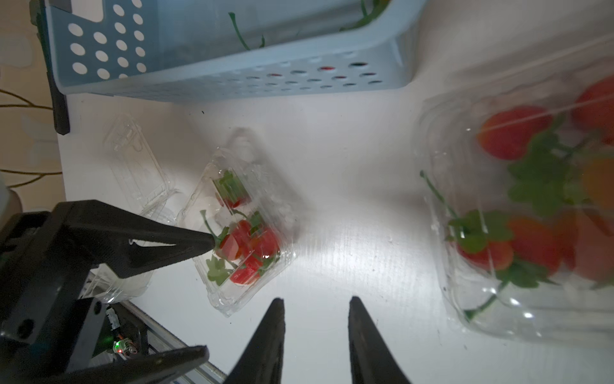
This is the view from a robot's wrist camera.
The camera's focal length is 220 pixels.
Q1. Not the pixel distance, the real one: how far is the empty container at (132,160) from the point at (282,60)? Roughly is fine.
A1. 31 centimetres

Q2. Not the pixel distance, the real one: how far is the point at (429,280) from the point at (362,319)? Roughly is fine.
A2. 8 centimetres

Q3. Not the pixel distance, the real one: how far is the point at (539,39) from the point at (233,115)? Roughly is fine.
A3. 20 centimetres

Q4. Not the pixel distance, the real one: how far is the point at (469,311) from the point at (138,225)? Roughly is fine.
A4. 22 centimetres

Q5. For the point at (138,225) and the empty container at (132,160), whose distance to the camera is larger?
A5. The empty container at (132,160)

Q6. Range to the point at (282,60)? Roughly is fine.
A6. 8 centimetres

